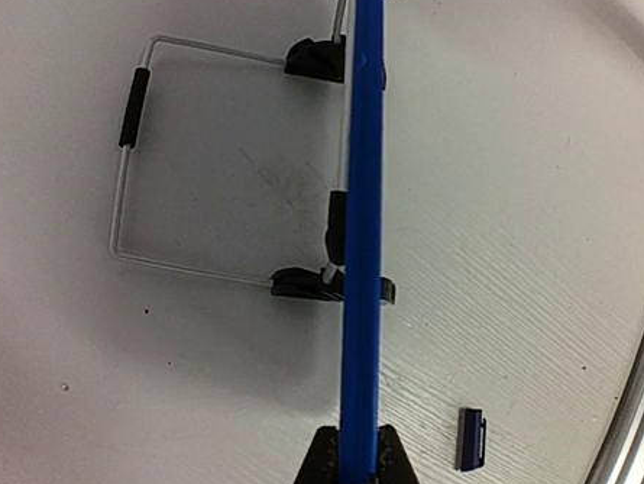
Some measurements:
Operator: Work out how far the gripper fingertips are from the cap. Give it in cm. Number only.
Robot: 23.0
